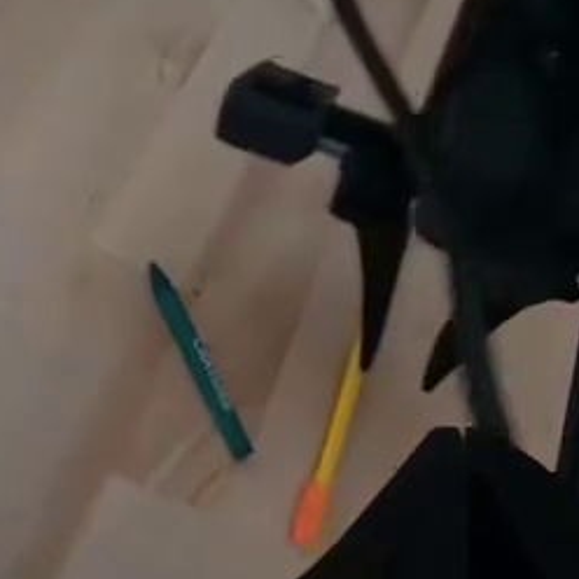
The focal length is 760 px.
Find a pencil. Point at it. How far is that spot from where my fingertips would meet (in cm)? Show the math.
Where the fingertips would meet: pixel (471, 468), depth: about 11.0 cm
Pencil: pixel (166, 295), depth: about 31.0 cm
Forward = object depth - fingertip depth = 31.0 - 11.0 = 20.0 cm
Right of the fingertips: about -10.6 cm
Down from the fingertips: about -3.6 cm
Straight-line distance = sqrt(forward^2 + right^2 + down^2) = sqrt(20.0^2 + (-10.6)^2 + (-3.6)^2) = 22.9 cm
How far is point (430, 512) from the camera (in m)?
0.077
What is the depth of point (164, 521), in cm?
28.5
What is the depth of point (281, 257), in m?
0.347
